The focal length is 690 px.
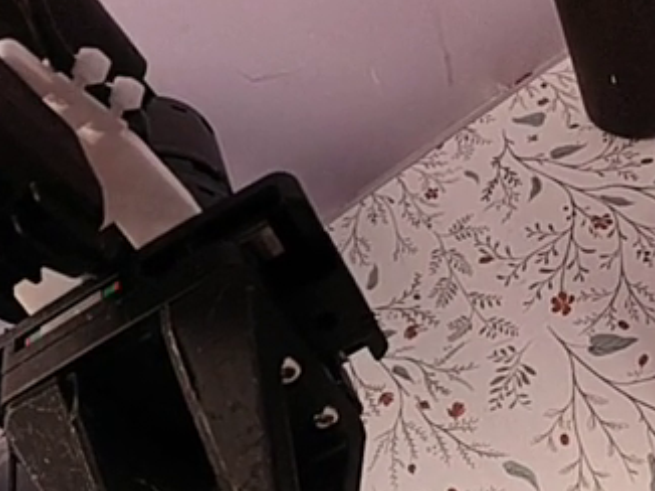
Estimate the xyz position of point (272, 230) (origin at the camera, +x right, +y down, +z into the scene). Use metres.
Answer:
(-0.013, -0.004, 0.160)

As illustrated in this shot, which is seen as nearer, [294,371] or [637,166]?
[294,371]

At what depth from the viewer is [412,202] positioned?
23.65 inches

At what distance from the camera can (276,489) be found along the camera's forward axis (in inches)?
4.66

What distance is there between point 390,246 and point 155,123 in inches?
15.04

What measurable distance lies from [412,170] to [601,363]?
0.926ft

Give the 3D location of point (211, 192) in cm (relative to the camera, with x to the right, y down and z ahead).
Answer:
(-3.5, -1.6, 20.9)

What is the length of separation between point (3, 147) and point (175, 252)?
6.4 centimetres

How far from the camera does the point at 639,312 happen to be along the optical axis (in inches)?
16.43

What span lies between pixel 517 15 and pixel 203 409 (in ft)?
2.12

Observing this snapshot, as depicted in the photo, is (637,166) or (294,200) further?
(637,166)

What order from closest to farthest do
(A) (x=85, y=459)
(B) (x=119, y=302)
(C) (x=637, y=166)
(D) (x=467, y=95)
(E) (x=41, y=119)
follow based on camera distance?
(E) (x=41, y=119), (A) (x=85, y=459), (B) (x=119, y=302), (C) (x=637, y=166), (D) (x=467, y=95)

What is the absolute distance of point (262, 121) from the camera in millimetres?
647

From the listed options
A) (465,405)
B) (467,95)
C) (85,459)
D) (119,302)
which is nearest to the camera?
(85,459)

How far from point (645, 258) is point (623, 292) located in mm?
31

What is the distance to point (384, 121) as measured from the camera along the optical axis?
0.69m

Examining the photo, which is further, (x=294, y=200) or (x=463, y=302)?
(x=463, y=302)

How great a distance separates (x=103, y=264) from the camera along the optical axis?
0.16m

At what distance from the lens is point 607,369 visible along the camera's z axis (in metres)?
0.40

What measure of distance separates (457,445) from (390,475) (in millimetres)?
50

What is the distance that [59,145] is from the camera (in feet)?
0.36

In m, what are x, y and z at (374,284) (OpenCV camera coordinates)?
(0.039, 0.032, 0.561)

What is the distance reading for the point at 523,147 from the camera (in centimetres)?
57.6
